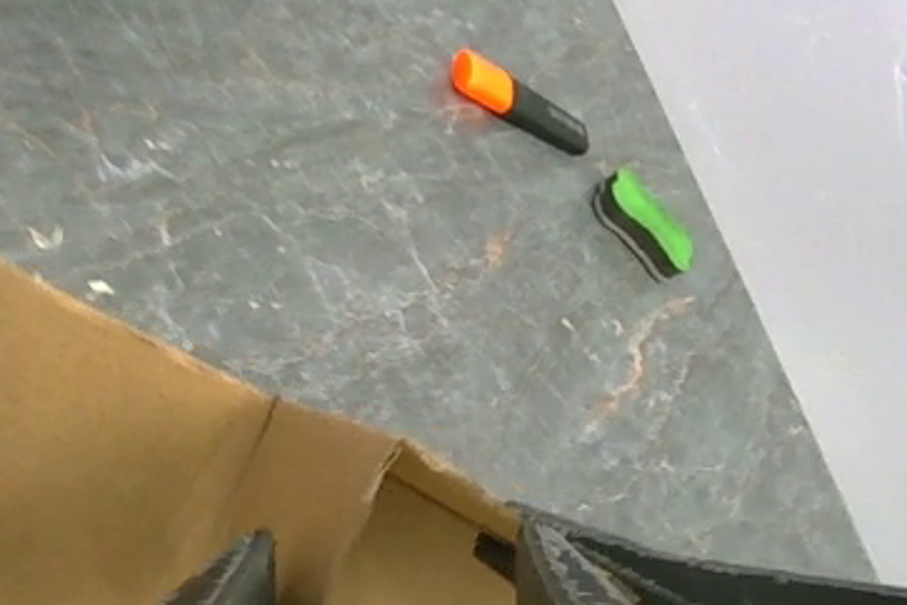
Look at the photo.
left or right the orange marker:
Right
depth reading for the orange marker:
537 mm
